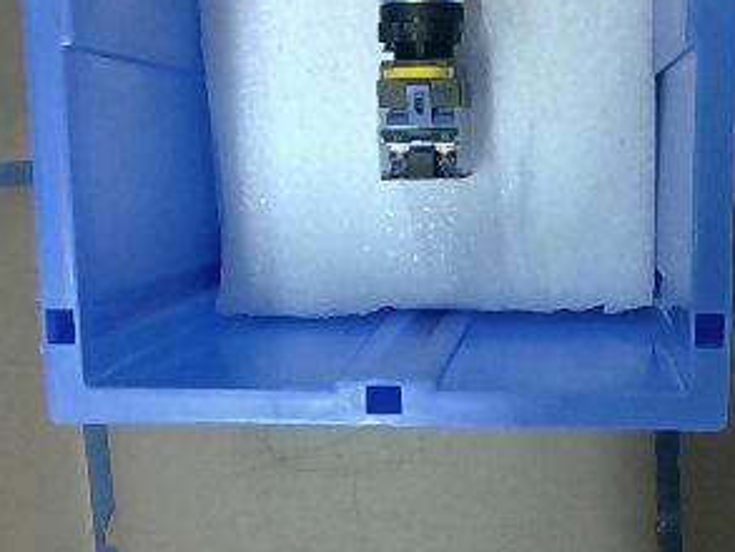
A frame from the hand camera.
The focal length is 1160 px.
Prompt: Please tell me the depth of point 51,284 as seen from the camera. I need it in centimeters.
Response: 36.0 centimetres

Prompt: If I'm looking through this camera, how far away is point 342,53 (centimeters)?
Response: 44.0 centimetres

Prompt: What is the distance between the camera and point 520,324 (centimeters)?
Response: 43.3 centimetres

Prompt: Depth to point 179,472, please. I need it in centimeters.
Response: 50.2 centimetres

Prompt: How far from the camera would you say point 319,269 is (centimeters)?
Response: 44.8 centimetres

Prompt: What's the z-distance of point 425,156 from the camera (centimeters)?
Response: 40.4 centimetres

